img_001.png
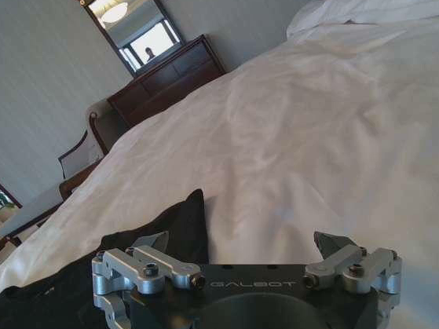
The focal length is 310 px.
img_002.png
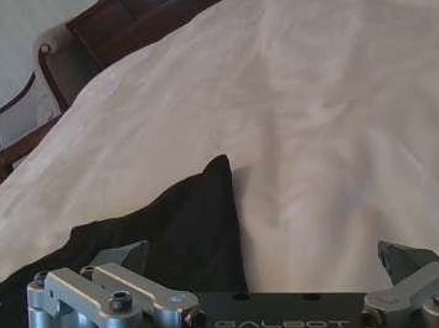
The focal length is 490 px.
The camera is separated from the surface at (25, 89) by 3.8 meters.
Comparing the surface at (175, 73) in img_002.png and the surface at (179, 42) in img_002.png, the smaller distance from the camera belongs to the surface at (175, 73) in img_002.png.
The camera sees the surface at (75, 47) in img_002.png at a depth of 3.3 meters.
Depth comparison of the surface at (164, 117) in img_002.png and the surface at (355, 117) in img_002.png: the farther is the surface at (164, 117) in img_002.png.
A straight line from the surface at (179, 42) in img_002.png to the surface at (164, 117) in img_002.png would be 0.6 meters long.
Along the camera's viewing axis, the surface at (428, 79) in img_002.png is 0.3 meters out.
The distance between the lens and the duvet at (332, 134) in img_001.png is 0.3 meters.
